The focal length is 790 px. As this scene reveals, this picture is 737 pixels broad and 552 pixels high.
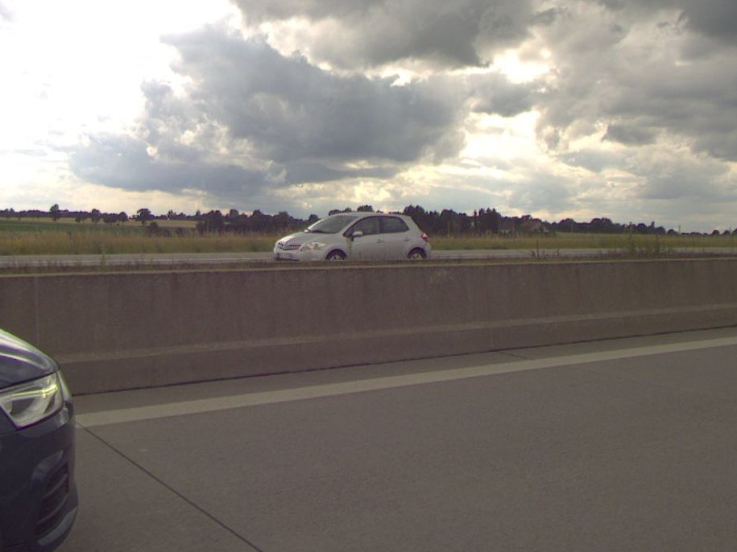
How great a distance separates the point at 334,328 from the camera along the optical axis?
773cm

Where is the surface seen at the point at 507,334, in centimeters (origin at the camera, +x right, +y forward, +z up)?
(151, 928, -60)

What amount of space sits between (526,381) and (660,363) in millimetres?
1868

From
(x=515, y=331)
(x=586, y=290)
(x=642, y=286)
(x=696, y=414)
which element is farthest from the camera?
(x=642, y=286)

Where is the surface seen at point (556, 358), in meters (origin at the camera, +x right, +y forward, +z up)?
(1.84, 8.50, -0.76)

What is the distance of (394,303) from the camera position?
8.28 m

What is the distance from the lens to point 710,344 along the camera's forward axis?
32.2 feet

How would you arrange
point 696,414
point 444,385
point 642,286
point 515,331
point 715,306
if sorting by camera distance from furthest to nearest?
point 715,306
point 642,286
point 515,331
point 444,385
point 696,414

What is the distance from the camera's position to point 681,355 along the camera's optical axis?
897 cm

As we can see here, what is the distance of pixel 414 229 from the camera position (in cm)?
2069

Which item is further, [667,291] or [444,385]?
[667,291]

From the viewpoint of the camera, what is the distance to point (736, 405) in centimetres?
687

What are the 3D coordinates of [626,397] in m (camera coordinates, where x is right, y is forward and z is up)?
(2.02, 6.91, -0.90)

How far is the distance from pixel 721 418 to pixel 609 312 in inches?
167

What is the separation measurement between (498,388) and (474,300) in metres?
2.18

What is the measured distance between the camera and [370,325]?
8005mm

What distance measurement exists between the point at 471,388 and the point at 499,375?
55cm

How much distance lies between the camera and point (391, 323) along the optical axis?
8.23 m

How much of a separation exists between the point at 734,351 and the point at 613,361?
6.31 ft

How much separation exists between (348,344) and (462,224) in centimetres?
1452

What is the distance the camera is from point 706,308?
12.0m

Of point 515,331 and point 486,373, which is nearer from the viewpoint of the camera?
point 486,373

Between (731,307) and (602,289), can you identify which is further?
(731,307)
